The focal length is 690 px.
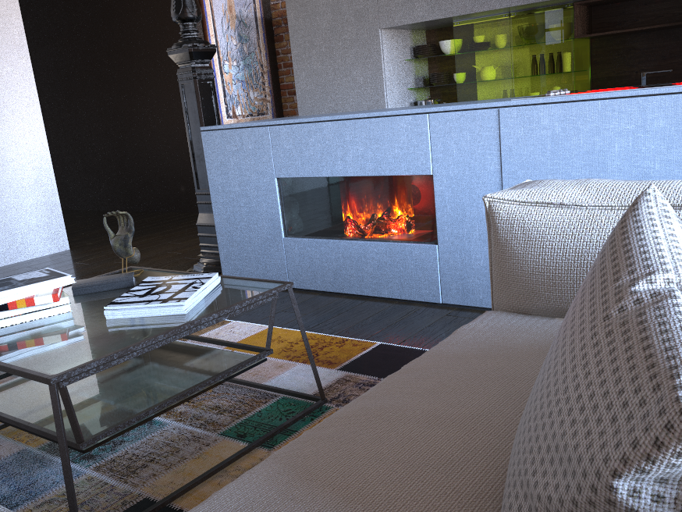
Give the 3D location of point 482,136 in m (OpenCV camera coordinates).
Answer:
(0.55, -0.46, 2.69)

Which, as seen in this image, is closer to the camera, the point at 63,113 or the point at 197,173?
the point at 197,173

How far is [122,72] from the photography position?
688 centimetres

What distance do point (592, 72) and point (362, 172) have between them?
9.94 feet

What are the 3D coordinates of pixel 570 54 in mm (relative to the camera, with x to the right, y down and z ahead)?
(1652, -1449, 4970)

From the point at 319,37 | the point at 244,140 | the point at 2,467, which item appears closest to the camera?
the point at 2,467

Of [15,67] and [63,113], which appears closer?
[15,67]

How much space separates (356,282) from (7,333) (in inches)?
67.5

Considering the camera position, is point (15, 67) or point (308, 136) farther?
point (15, 67)

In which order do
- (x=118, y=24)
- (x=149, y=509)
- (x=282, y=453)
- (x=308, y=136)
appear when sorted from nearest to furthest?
(x=282, y=453) → (x=149, y=509) → (x=308, y=136) → (x=118, y=24)

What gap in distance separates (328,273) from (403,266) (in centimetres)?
44

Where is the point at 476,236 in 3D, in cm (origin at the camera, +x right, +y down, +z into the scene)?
(55, -8, 280)

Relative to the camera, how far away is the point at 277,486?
0.98m

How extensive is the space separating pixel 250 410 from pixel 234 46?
513 cm

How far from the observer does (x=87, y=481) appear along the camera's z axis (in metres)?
1.80

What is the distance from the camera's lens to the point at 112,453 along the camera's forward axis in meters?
1.95

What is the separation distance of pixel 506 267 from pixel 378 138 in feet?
4.78

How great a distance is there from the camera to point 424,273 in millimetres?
2997

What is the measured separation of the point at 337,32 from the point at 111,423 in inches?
183

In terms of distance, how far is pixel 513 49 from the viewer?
5.21 meters

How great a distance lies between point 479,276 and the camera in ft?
9.31

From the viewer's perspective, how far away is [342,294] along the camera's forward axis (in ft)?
10.9

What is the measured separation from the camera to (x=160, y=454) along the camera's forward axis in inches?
75.1
